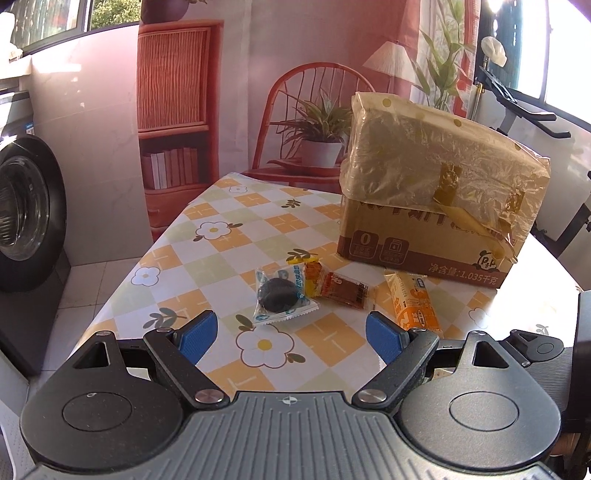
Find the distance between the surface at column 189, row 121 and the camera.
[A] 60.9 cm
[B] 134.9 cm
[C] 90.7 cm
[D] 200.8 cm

A

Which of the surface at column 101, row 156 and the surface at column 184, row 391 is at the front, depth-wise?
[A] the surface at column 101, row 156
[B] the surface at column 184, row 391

B

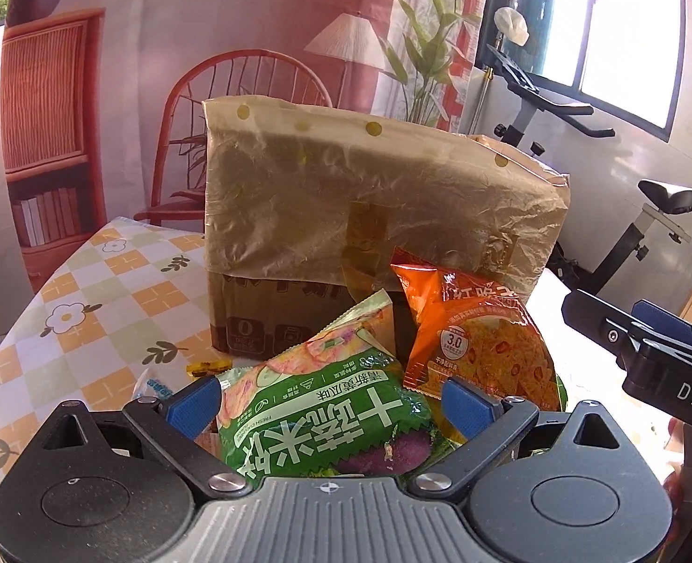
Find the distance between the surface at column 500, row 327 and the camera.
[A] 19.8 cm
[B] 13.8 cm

A

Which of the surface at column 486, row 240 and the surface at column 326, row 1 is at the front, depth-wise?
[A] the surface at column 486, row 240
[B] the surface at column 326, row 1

A

